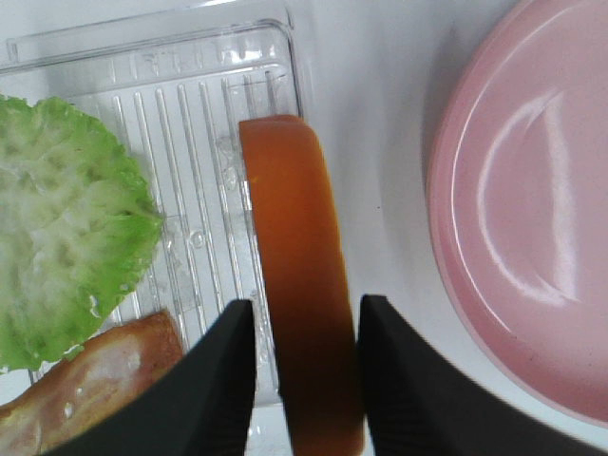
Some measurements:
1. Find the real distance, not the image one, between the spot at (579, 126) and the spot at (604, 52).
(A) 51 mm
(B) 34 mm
B
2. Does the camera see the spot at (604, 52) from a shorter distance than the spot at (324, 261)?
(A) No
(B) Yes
A
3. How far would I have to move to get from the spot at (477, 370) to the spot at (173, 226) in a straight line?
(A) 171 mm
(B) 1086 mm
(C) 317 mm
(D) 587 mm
A
